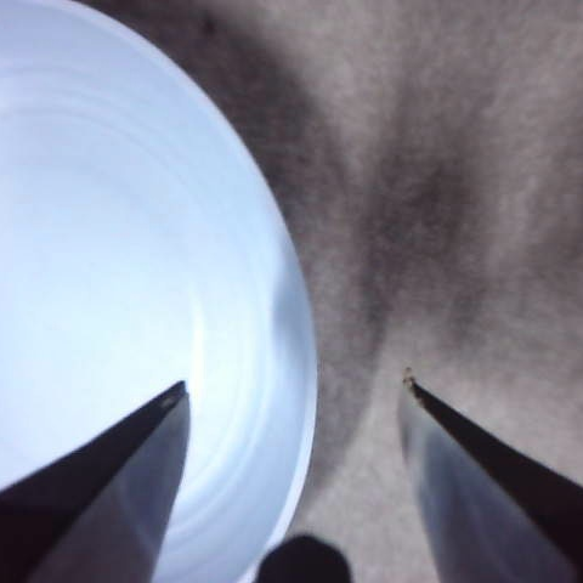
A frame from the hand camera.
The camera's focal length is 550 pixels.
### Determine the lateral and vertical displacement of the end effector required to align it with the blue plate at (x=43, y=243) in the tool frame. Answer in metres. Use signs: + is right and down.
(-0.083, -0.021)

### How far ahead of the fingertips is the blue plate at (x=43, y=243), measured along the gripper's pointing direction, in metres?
0.070

